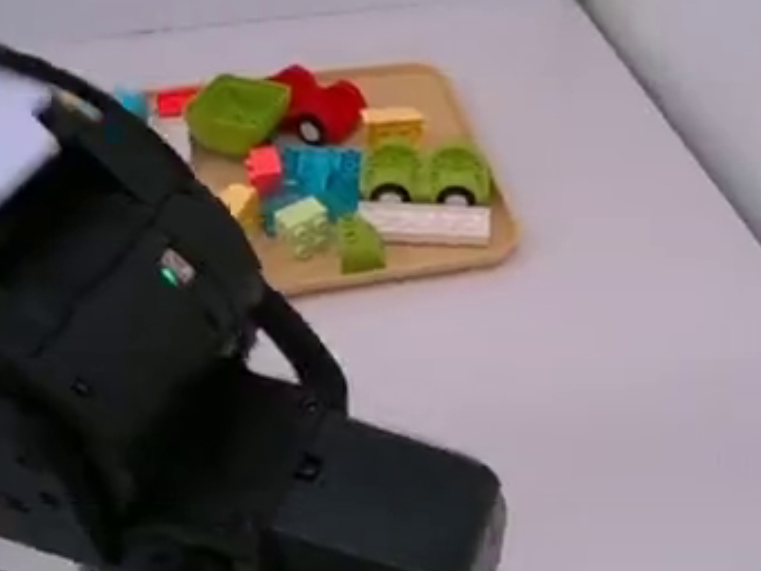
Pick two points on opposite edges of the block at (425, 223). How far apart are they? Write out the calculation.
Physical span ≈ 8.8 cm
Opposite edges: (365, 221), (488, 227)
Span in pixels = sqrt((488 - 365)^2 + (227 - 221)^2) = 123 px
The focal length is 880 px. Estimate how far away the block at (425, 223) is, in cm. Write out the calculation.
Depth = focal length * physical span / span in pixels = 880 * 8.8 / 123 = 63.0 cm
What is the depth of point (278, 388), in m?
0.233
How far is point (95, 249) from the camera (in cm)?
19.1
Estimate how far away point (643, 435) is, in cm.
52.6
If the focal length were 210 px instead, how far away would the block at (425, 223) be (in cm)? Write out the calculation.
Depth = focal length * physical span / span in pixels = 210 * 8.8 / 123 = 15.0 cm
